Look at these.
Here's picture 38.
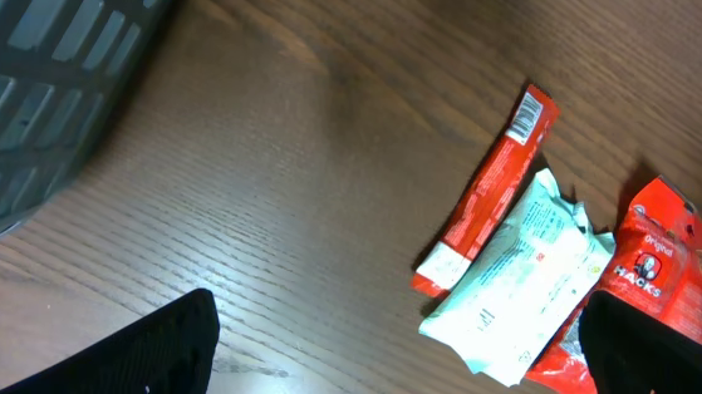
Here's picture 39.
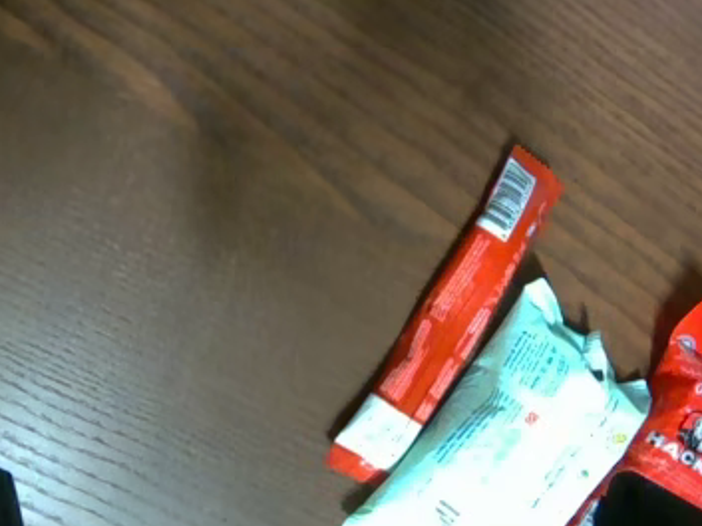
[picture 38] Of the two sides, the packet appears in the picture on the right.
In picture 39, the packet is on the right.
